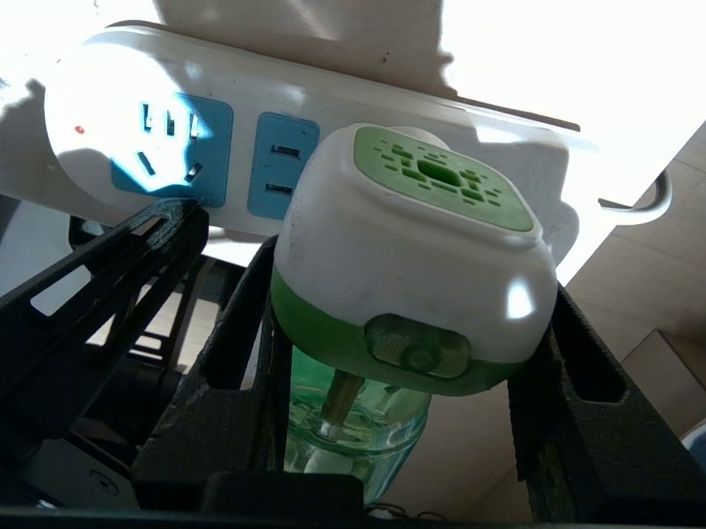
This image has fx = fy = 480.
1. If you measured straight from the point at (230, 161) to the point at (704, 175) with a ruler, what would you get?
Close to 1265 millimetres.
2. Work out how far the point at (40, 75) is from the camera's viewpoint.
Its depth is about 157 millimetres.
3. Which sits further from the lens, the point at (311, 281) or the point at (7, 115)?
The point at (7, 115) sits farther back.
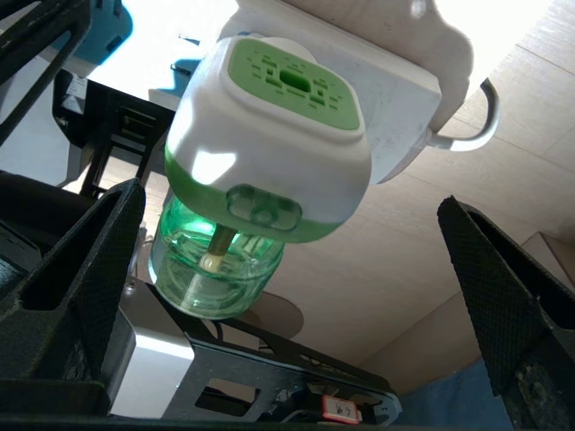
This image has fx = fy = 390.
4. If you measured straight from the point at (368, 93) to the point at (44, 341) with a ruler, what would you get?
Close to 149 millimetres.
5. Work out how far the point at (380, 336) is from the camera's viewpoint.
Its depth is about 1898 millimetres.
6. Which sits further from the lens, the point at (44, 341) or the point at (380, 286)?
The point at (380, 286) sits farther back.
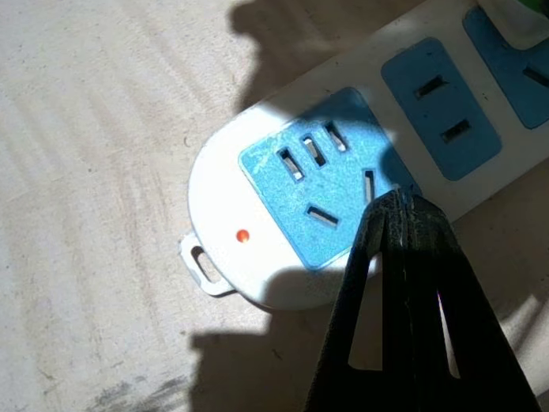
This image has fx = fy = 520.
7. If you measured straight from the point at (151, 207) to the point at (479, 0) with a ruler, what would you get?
Close to 111 millimetres.
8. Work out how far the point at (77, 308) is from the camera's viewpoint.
Its depth is about 163 millimetres.
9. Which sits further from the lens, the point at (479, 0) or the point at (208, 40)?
The point at (208, 40) sits farther back.
